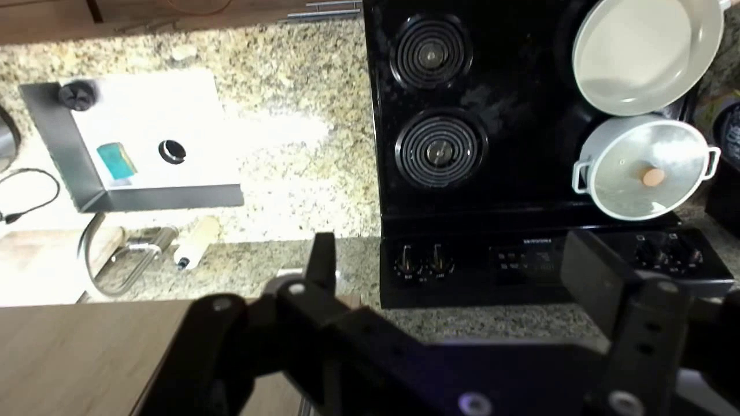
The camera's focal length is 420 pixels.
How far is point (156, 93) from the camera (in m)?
1.112
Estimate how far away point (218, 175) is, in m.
1.281
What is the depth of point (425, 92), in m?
0.992
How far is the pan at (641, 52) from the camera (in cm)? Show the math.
Actual span ≈ 29.2 cm
Edges: (572, 58), (713, 58)
Apparent span = 713 − 572 = 141 px
Depth = focal length × actual span / apparent span = 420 × 29.2 / 141 = 87.0 cm
